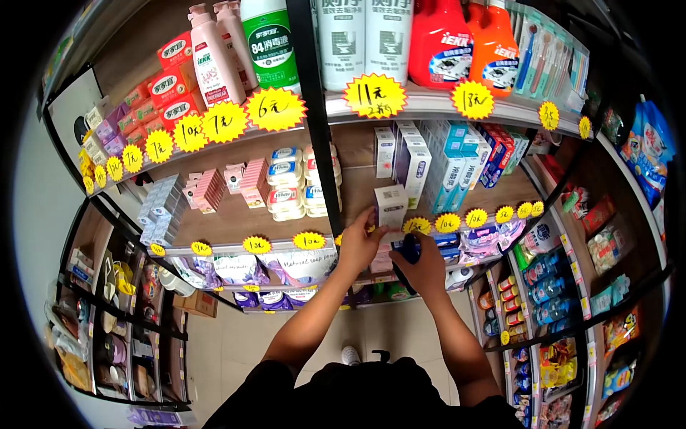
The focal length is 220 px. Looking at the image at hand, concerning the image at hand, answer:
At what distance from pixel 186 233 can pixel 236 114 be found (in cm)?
67.0

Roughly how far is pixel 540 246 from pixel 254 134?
4.408 ft

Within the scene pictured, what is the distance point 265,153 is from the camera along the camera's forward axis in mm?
751

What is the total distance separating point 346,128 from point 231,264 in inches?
30.56

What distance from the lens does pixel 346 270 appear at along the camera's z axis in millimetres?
396

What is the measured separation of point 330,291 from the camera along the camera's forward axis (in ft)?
1.265

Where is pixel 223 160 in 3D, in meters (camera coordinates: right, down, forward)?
(-0.500, -0.201, 0.757)

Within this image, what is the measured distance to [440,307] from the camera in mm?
371

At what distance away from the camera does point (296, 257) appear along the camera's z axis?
2.738 ft

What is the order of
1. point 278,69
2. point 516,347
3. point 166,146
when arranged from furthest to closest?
point 516,347, point 166,146, point 278,69

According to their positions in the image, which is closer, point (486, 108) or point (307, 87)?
point (307, 87)

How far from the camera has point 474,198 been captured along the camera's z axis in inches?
29.09

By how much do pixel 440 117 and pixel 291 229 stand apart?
54.3 cm

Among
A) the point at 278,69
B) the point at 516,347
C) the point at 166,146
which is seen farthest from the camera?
the point at 516,347

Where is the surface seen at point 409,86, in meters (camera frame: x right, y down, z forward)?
(0.106, -0.213, 0.322)

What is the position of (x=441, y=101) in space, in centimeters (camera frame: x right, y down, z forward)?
(16.0, -18.9, 31.8)

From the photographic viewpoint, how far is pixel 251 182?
68.1cm

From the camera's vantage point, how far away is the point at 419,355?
4.276ft

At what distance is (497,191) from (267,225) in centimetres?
88.3

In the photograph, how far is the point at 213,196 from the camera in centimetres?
73.5

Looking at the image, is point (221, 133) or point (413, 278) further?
point (413, 278)

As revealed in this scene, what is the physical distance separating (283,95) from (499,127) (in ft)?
2.601

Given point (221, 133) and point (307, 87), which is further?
point (221, 133)
